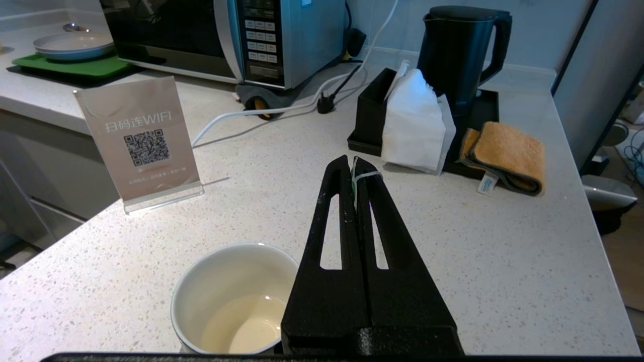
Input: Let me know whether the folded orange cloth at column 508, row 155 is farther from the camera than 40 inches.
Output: No.
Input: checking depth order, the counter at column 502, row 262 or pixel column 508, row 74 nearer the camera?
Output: The counter at column 502, row 262.
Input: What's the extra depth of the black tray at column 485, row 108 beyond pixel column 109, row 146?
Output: ~10.9 inches.
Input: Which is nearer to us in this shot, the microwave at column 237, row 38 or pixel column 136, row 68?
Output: The microwave at column 237, row 38.
